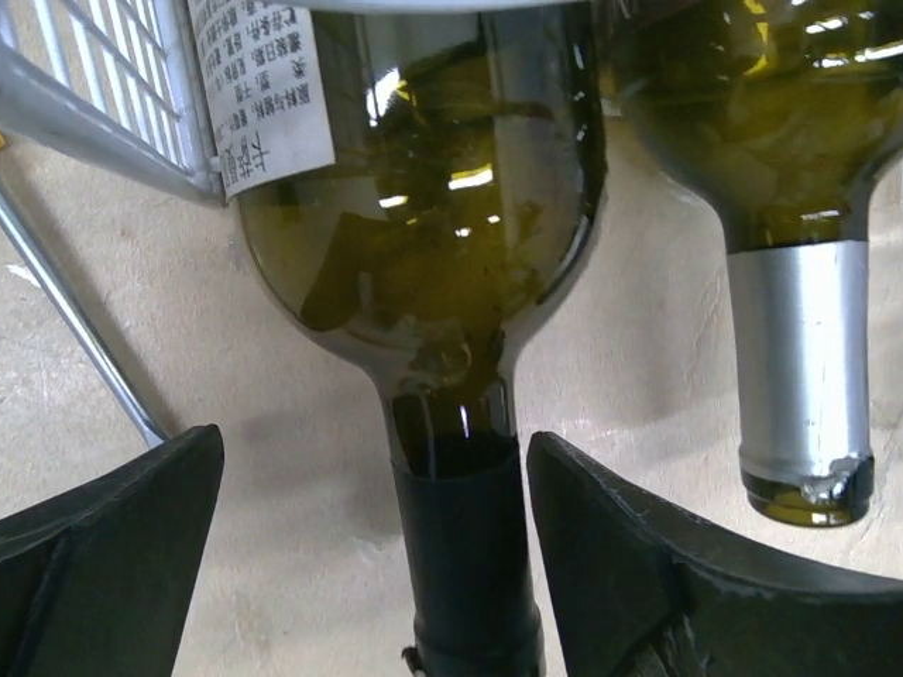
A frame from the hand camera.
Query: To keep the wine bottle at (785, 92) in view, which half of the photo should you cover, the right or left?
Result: Left.
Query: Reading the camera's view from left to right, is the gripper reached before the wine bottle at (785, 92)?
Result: Yes.
